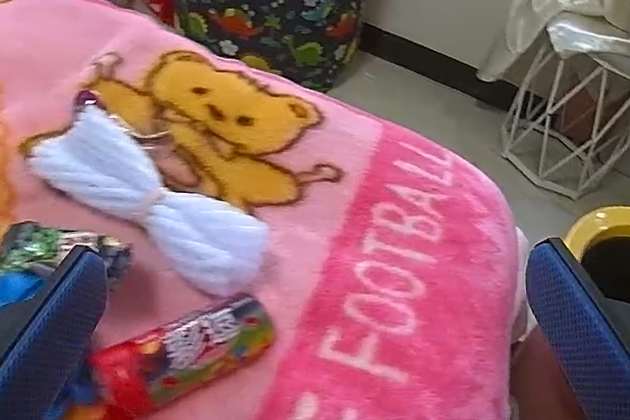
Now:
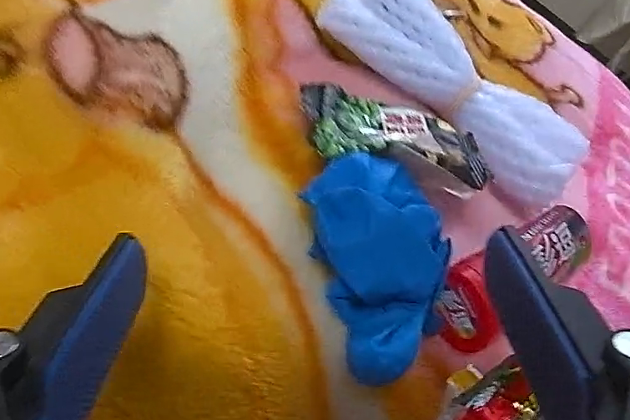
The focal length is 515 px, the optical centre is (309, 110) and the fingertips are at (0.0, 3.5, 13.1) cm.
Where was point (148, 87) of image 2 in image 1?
out of view
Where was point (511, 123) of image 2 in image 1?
[180, 227]
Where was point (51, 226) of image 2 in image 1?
out of view
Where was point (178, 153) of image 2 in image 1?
out of view
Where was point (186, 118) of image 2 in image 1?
out of view
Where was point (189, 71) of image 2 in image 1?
out of view
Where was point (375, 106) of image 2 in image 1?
[58, 233]
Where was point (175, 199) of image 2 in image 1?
out of view
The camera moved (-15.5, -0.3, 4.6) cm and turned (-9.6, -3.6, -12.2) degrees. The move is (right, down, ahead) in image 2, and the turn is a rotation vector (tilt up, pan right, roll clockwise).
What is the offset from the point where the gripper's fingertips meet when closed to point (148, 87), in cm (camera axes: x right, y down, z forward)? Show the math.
In image 1: out of view, so can't triangulate
Depth by eye ≈ 18.2 cm
Right of the camera ≈ -5.9 cm
Down from the camera ≈ -0.9 cm
Offset = (right, down, depth) - fingertips = (-5.9, -0.9, 18.2) - (0.0, 3.5, 13.1) = (-5.9, -4.4, 5.1) cm
Is that point where the fingertips would close? no
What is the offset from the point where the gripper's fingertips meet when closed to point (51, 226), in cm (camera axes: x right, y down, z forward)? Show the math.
In image 1: out of view, so can't triangulate
Depth by eye ≈ 14.0 cm
Right of the camera ≈ -7.9 cm
Down from the camera ≈ 3.5 cm
Offset = (right, down, depth) - fingertips = (-7.9, 3.5, 14.0) - (0.0, 3.5, 13.1) = (-7.9, 0.0, 0.9) cm
Is that point where the fingertips would close? no
